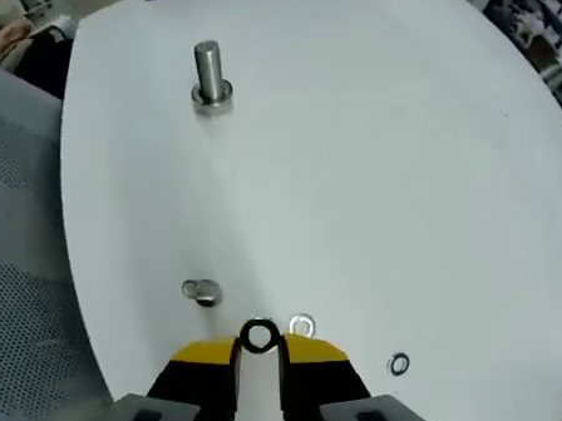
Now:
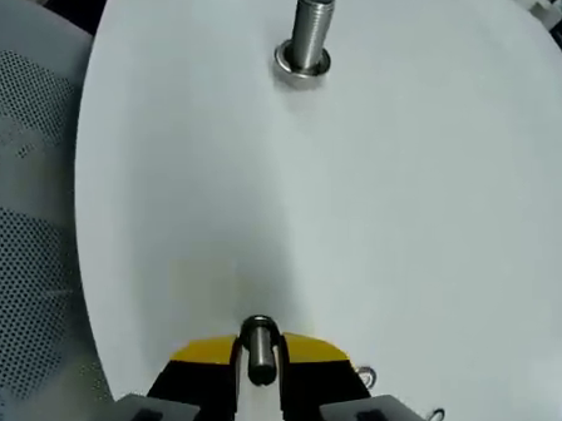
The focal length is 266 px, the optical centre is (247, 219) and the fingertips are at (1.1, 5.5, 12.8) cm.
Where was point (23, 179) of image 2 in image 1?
[14, 236]
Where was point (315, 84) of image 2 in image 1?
[227, 109]
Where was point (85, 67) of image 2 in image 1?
[59, 127]
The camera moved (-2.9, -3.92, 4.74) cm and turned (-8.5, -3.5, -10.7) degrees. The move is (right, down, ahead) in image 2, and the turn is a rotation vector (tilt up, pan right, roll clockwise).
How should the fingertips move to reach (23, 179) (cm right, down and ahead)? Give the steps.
In image 1: (14, 236)
Lens distortion: too large to triangulate
Depth by eye ≈ 14.1 cm
Right of the camera ≈ -16.5 cm
Down from the camera ≈ -2.9 cm
Offset = (right, down, depth) − fingertips = (-16.5, -2.9, 14.1) − (1.1, 5.5, 12.8) = (-17.6, -8.4, 1.3) cm
Would closing now pinch that exact spot? no
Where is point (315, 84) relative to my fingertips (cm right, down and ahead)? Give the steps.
In image 1: (227, 109)
Lens distortion: too large to triangulate
Depth by eye ≈ 16.1 cm
Right of the camera ≈ 4.6 cm
Down from the camera ≈ -9.2 cm
Offset = (right, down, depth) − fingertips = (4.6, -9.2, 16.1) − (1.1, 5.5, 12.8) = (3.5, -14.7, 3.3) cm
Would closing now pinch that exact spot? no
